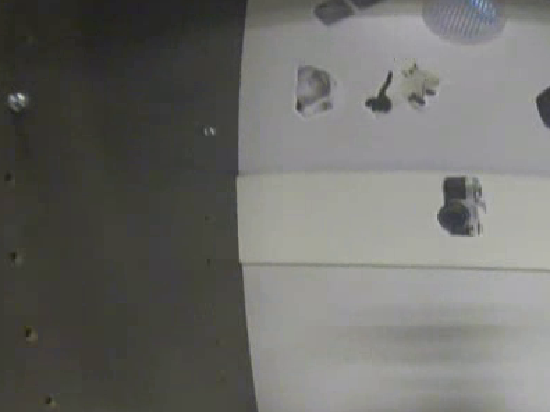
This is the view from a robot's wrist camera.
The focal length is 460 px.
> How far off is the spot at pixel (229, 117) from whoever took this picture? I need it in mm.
It's 342 mm away.
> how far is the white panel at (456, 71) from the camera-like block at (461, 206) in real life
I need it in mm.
Roughly 116 mm in a straight line.
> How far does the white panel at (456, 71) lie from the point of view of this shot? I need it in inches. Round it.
Around 12 in.
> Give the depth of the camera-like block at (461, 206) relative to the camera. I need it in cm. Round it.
The camera is 30 cm from the camera-like block at (461, 206).
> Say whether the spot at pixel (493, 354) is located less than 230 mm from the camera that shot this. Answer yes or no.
no
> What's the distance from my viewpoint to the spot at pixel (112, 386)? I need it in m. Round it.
Roughly 0.20 m from the viewpoint.
